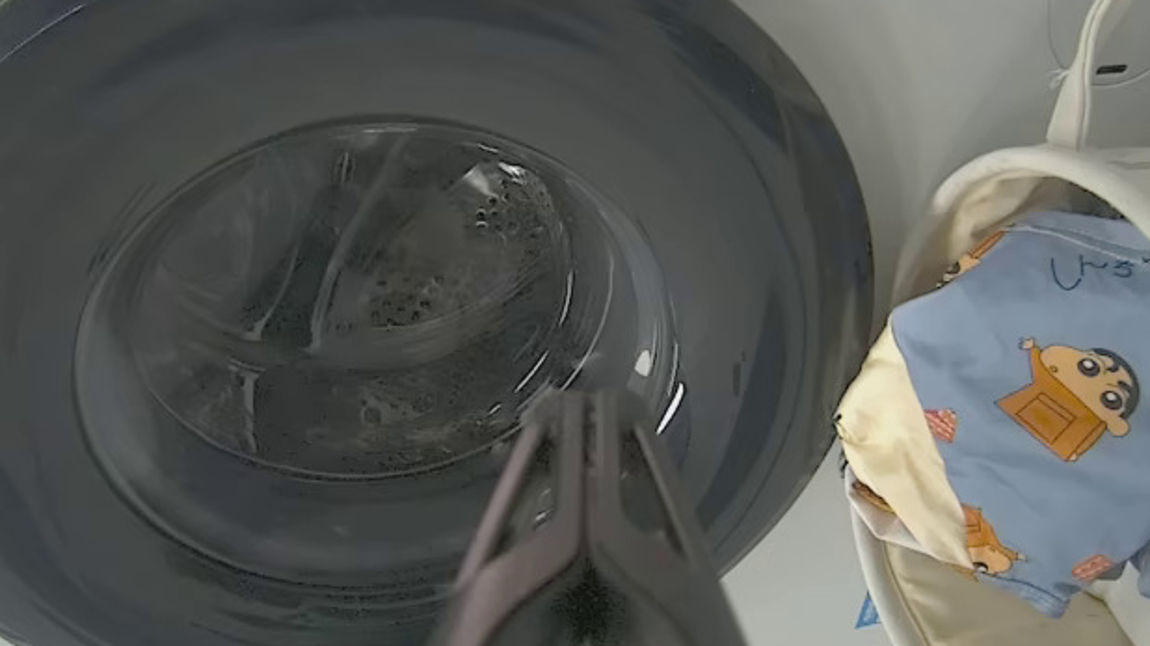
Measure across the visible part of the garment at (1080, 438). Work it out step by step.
True size ≈ 15.7 cm
Edge pixels: (1013, 224), (1121, 566)
Size in pixels = √((1121 - 1013)² + (566 - 224)²) = 359 px
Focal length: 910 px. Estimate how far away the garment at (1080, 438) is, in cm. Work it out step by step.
Depth = focal length · true size / size in pixels = 910 · 15.7 / 359 = 39.8 cm
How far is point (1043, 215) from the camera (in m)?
0.41
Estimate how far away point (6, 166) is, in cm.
34.6
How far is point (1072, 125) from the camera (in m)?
0.39
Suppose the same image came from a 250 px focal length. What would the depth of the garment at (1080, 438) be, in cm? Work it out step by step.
Depth = focal length · true size / size in pixels = 250 · 15.7 / 359 = 10.9 cm
